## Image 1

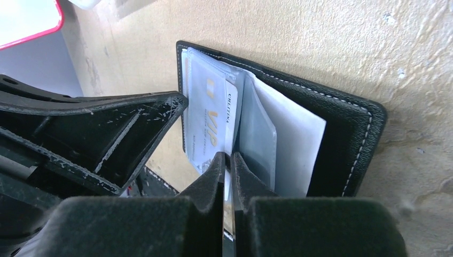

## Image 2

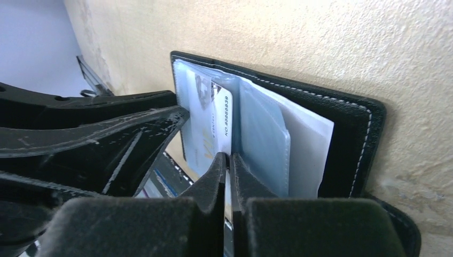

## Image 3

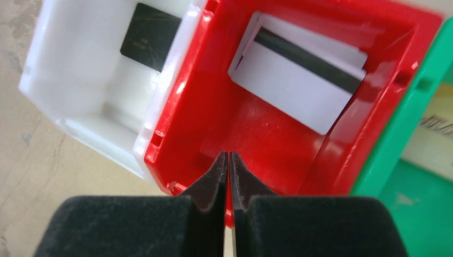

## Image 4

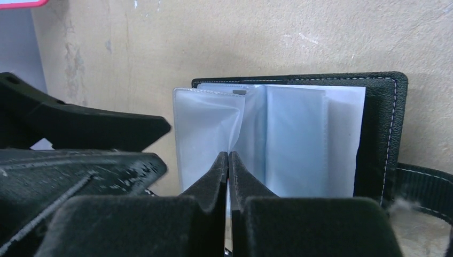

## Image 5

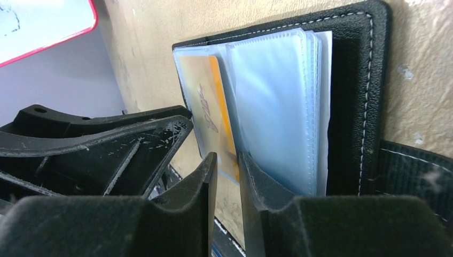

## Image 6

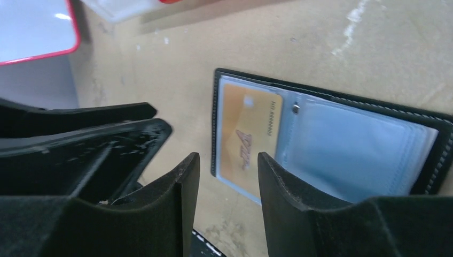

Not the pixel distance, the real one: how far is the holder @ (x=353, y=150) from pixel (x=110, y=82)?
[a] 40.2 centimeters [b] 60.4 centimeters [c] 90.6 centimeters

a

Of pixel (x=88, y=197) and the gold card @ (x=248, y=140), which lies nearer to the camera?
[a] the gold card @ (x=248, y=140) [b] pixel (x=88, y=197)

b

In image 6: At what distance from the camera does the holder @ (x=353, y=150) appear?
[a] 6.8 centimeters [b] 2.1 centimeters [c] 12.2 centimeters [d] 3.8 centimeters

c

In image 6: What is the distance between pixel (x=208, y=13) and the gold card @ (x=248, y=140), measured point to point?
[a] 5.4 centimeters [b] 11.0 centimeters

b

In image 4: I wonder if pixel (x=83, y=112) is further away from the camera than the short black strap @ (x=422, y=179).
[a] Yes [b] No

a

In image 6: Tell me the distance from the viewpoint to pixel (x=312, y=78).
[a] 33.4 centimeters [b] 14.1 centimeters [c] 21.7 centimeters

b

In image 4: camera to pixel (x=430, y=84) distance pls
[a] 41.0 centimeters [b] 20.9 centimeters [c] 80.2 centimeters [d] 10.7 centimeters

d

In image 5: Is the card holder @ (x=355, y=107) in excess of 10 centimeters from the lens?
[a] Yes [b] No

b

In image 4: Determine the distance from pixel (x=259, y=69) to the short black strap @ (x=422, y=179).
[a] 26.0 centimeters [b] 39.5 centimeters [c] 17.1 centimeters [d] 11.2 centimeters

d

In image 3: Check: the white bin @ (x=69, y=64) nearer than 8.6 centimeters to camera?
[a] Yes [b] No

b

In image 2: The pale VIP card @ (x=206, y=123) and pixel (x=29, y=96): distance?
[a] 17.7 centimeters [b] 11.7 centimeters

b

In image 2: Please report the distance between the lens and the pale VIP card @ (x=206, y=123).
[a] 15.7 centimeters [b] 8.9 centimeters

a

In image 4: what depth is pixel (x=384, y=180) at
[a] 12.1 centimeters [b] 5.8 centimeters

a

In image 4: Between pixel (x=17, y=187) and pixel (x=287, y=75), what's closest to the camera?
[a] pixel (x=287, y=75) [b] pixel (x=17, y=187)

b

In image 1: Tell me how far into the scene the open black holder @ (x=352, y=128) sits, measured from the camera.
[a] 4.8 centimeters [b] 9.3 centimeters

b

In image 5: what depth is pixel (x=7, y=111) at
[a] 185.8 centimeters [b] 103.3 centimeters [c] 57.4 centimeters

c

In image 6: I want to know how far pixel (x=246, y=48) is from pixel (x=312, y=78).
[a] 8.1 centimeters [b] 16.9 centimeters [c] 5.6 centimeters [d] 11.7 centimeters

c

